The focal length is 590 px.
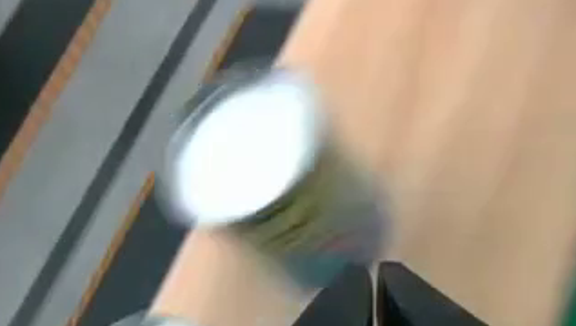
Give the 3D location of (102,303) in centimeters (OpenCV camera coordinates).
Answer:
(-48.2, 36.6, 155.0)

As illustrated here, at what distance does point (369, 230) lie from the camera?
26.5 centimetres

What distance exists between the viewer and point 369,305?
8.5 centimetres

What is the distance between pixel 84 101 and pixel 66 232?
0.46 m

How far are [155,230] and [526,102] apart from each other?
1.40 metres

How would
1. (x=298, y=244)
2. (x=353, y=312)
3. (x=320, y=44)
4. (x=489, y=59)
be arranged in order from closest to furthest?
(x=353, y=312) < (x=298, y=244) < (x=489, y=59) < (x=320, y=44)

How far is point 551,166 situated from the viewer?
0.27m

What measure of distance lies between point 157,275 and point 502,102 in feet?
4.38

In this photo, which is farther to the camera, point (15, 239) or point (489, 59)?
point (15, 239)

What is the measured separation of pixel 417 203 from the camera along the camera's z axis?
0.941 feet

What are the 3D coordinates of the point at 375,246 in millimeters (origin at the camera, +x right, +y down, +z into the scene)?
(42, 40, 276)

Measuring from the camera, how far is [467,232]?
0.884 ft

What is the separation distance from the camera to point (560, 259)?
0.25 meters

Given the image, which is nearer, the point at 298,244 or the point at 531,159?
the point at 298,244

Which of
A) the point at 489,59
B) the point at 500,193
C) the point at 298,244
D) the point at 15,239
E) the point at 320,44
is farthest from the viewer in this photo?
the point at 15,239

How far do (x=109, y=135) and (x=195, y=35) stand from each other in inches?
16.14

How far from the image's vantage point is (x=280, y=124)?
21.4cm

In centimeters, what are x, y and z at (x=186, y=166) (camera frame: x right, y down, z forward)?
(-3.8, 0.2, 22.3)

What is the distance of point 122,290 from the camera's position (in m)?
1.54

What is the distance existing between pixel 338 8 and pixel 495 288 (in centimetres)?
19.7

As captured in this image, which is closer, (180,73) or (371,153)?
(371,153)

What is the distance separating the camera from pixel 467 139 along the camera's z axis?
0.29 meters

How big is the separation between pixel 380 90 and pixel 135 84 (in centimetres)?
167.7
